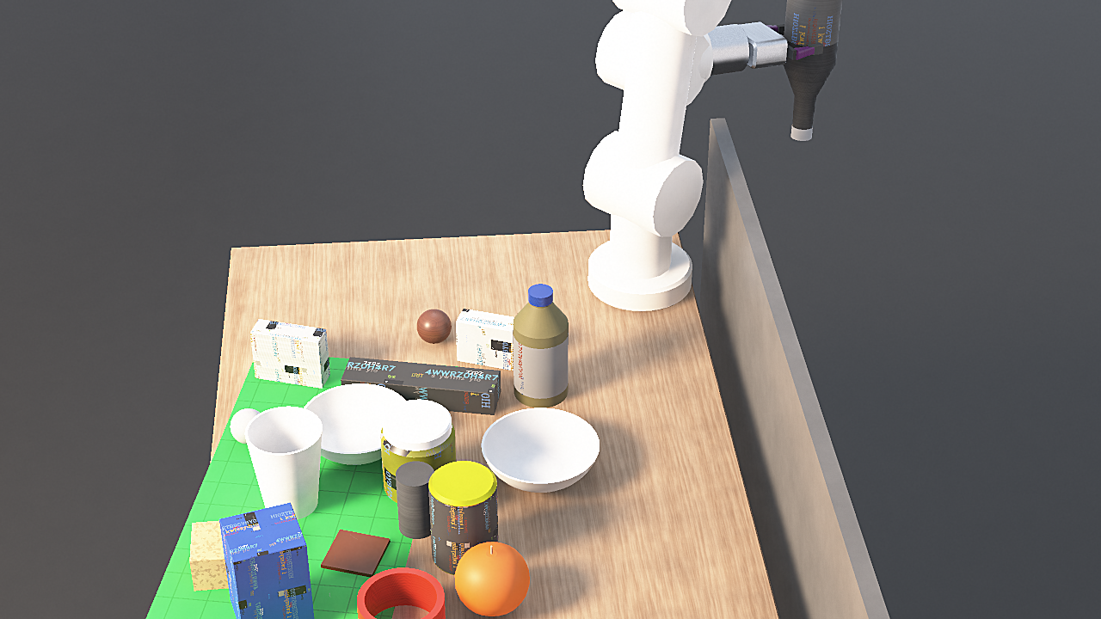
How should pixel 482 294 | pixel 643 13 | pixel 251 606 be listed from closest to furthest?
1. pixel 251 606
2. pixel 643 13
3. pixel 482 294

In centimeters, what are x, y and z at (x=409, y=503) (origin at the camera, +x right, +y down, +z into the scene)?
(-15.6, 21.5, 204.2)

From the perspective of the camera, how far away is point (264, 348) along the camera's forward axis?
2280 mm

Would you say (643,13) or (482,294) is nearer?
(643,13)

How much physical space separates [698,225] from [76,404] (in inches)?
53.82

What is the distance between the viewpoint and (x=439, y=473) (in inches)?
78.60

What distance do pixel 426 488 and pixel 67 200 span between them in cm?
228.1

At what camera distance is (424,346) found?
7.767 ft

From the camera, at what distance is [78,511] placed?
10.623 ft

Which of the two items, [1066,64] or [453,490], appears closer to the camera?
[453,490]

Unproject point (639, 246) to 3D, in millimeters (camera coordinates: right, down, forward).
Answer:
(116, -82, 2401)

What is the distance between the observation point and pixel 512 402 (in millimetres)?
2273

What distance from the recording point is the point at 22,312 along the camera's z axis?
3.726 meters

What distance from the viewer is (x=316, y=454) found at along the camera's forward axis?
205.6cm

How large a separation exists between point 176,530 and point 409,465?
4.132ft

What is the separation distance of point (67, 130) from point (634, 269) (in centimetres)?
230.2

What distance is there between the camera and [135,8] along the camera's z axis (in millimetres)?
4845
